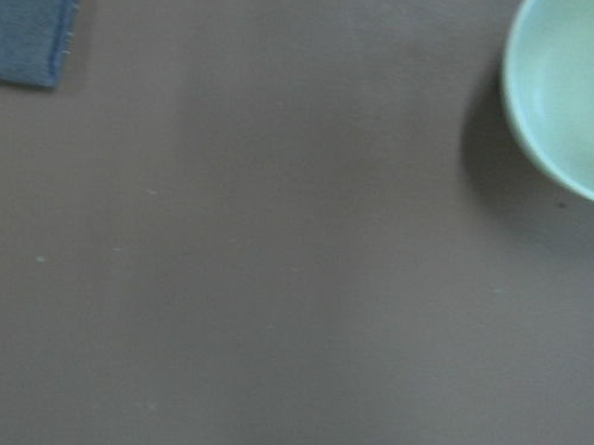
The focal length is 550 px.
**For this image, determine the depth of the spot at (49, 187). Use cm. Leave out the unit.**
33.5

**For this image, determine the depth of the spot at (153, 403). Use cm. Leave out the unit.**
32.7

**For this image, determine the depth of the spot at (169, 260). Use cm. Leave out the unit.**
32.8

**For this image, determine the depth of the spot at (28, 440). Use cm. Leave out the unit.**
33.4

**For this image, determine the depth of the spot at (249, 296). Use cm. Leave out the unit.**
32.3

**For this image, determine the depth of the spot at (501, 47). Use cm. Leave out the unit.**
31.2

